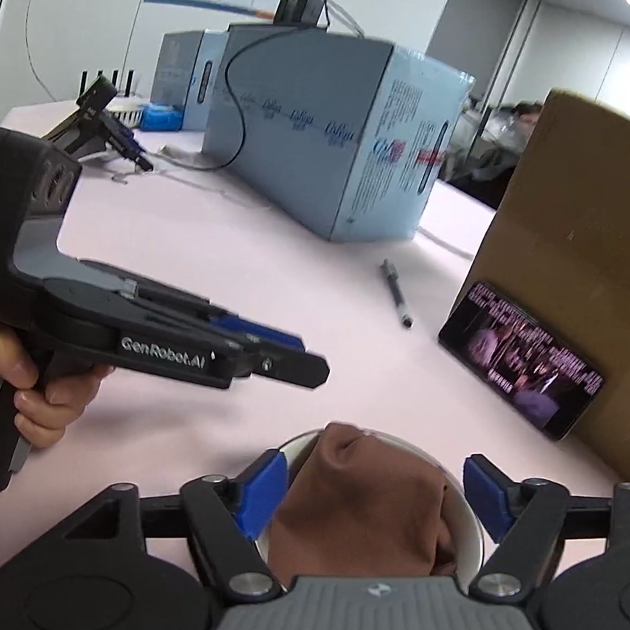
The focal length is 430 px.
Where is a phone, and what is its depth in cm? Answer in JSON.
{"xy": [499, 341], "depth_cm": 39.6}
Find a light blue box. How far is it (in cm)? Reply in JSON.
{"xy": [348, 121], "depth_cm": 46.7}
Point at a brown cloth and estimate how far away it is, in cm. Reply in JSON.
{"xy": [361, 510], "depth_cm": 19.3}
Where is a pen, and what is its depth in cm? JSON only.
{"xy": [389, 272], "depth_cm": 51.8}
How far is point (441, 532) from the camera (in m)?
0.199
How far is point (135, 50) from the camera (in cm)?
164.9
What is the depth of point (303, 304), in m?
0.411
